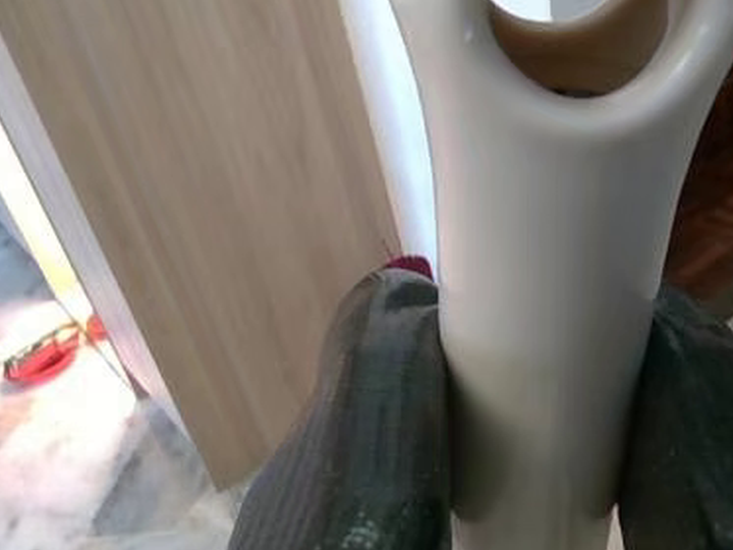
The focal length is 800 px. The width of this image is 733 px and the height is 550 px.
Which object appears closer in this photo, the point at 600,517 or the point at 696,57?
the point at 696,57

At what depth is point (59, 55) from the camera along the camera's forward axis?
0.983 m

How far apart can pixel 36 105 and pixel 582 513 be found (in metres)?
1.014

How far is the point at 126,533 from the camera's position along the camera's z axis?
49.90 inches

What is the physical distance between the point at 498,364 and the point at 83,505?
140.2cm

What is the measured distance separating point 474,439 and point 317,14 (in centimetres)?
112.2

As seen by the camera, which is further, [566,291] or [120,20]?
[120,20]

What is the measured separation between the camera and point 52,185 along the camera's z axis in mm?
1168

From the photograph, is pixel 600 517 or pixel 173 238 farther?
pixel 173 238

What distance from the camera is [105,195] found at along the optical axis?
105.7 cm

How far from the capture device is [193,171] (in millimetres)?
1107

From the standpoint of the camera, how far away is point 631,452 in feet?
0.265

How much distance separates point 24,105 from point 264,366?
490 mm

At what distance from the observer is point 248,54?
1.098m

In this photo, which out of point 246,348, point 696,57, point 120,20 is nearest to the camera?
point 696,57

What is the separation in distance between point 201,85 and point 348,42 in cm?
22.9

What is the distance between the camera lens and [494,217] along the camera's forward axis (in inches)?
2.58

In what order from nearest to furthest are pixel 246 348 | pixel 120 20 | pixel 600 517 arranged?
pixel 600 517 < pixel 120 20 < pixel 246 348

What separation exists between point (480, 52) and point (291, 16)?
1111 mm

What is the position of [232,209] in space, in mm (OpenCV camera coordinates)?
(-183, -93, 1155)

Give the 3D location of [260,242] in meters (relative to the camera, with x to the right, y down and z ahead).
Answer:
(-0.150, -0.048, 1.195)

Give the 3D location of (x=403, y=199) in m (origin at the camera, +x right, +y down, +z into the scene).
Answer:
(0.061, -0.119, 1.254)

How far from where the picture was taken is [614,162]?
0.060 metres
